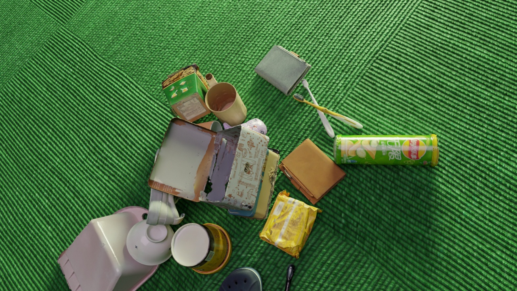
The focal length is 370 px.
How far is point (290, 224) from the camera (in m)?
0.83
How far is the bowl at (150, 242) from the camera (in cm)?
88.2
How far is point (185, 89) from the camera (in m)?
0.93
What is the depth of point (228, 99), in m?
0.93
